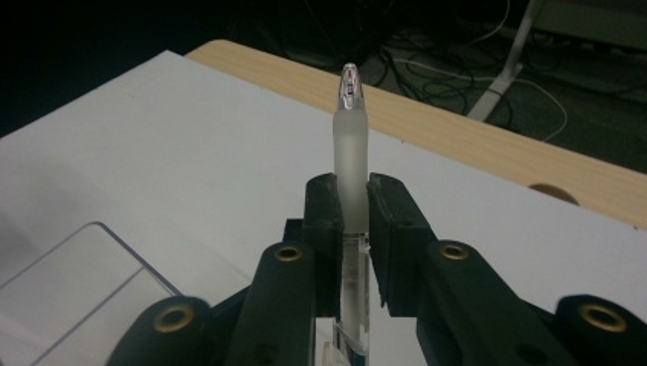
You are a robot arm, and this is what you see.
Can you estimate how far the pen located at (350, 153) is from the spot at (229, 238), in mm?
214 millimeters
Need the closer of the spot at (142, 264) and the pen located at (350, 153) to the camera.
the pen located at (350, 153)
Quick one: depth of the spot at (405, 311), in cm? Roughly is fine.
8 centimeters
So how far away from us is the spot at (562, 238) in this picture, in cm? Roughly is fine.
26 centimeters
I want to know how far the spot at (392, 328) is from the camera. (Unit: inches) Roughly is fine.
9 inches
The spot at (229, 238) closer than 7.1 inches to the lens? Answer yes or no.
no
